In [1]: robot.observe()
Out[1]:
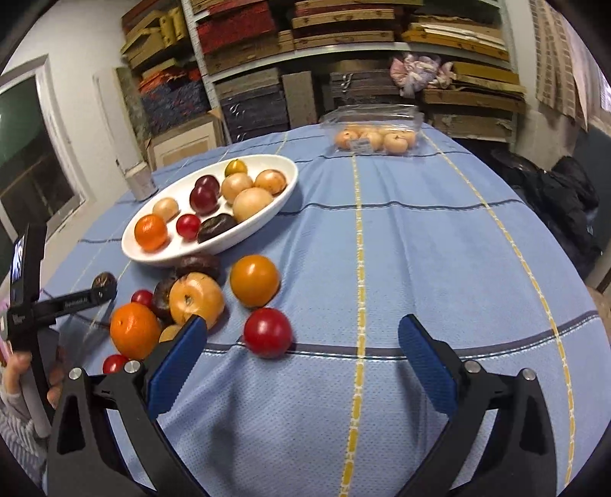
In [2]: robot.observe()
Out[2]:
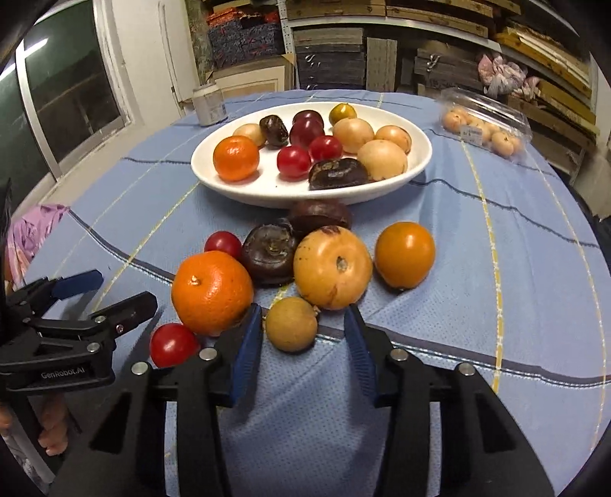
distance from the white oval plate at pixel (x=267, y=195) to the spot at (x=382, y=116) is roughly 22.5 centimetres
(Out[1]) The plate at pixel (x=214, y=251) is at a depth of 20.7 centimetres.
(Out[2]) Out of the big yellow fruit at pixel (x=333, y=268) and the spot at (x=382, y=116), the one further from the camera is the spot at (x=382, y=116).
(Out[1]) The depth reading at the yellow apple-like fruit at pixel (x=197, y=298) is 15.5 centimetres.
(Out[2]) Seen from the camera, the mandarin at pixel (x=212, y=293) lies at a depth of 10.7 centimetres.
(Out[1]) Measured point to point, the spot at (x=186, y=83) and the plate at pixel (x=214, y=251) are 168.4 centimetres apart.
